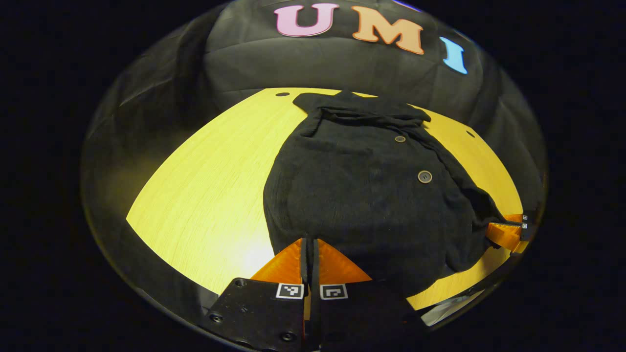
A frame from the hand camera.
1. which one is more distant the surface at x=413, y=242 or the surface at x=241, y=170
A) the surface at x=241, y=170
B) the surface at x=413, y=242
A
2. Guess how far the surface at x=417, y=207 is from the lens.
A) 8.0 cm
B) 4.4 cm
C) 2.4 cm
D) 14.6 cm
D
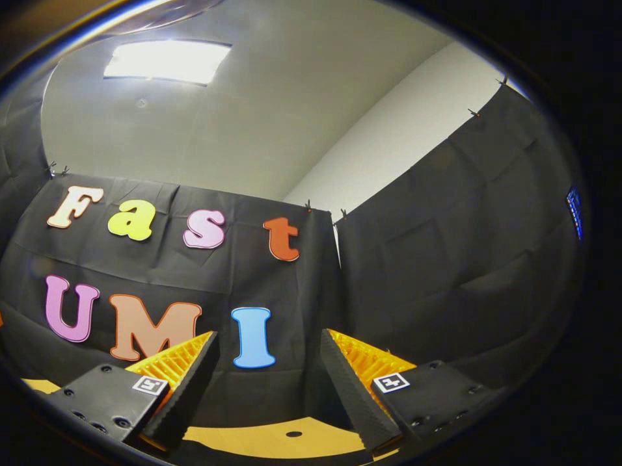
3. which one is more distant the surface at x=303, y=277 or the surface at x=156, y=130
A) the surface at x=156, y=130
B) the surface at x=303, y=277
A
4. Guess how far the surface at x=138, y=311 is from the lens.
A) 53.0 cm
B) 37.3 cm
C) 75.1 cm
A
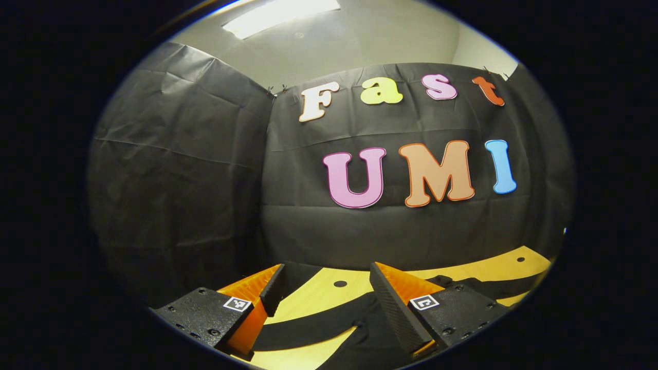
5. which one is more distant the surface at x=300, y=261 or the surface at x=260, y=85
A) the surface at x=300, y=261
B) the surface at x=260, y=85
B
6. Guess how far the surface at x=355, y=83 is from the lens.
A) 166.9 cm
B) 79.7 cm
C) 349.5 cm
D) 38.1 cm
B
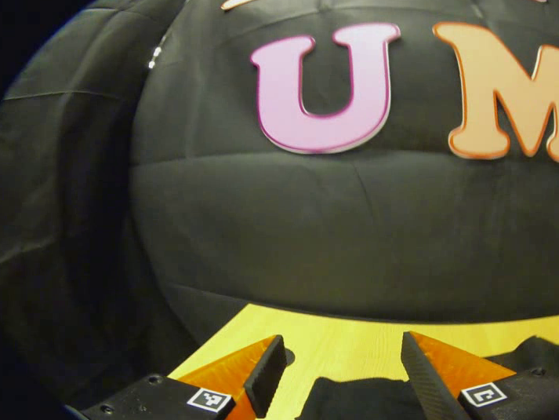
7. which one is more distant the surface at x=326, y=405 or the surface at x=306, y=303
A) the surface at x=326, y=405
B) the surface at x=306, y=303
B
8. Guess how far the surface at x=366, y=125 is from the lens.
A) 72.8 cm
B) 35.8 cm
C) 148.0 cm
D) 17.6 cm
B
